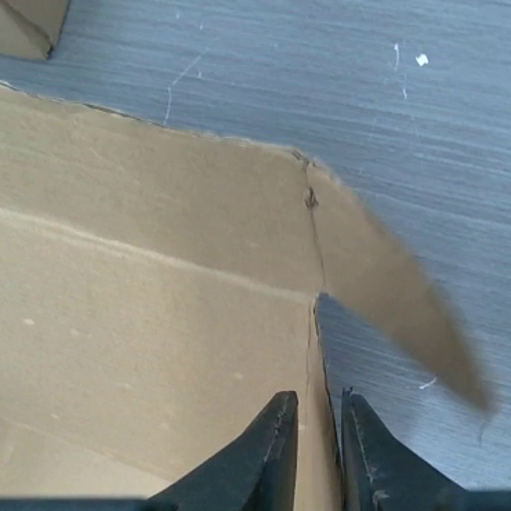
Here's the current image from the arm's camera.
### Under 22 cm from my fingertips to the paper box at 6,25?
No

